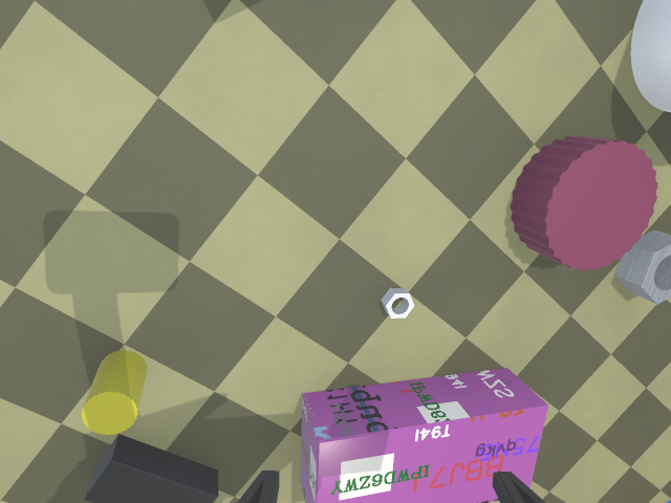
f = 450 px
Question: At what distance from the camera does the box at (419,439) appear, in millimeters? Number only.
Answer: 205

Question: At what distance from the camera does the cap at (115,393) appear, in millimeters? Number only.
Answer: 166

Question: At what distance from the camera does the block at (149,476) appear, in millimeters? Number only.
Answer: 195

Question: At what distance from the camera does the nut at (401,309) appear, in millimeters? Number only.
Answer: 218

